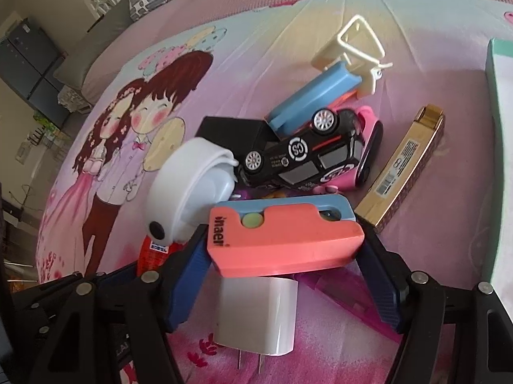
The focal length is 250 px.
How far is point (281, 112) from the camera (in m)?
0.148
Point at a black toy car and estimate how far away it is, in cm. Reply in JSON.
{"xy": [301, 153], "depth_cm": 11.8}
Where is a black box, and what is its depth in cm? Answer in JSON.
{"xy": [229, 136], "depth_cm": 15.2}
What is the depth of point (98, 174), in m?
0.275
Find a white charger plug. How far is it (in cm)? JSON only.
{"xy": [255, 316], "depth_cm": 10.3}
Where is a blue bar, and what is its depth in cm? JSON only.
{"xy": [311, 96], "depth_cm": 14.6}
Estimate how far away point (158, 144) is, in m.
0.243
